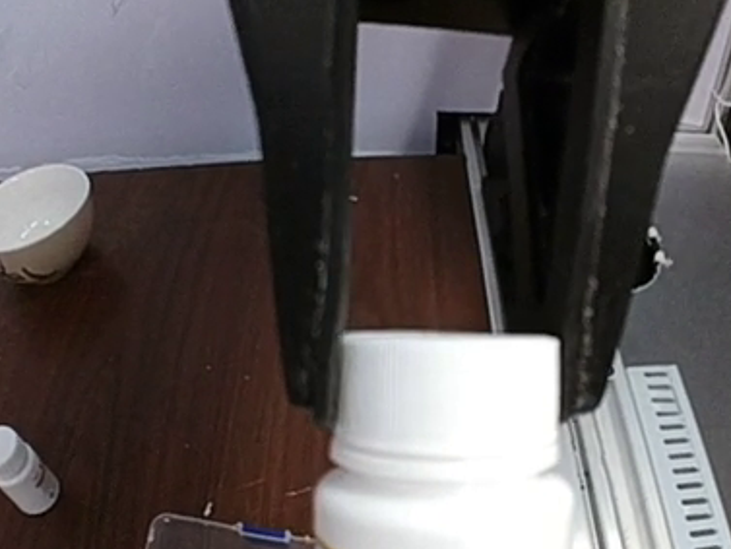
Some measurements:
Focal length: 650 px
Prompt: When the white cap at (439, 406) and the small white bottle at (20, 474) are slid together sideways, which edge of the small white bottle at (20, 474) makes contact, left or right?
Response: right

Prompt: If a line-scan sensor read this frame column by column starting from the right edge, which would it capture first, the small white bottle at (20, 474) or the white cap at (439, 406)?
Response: the white cap

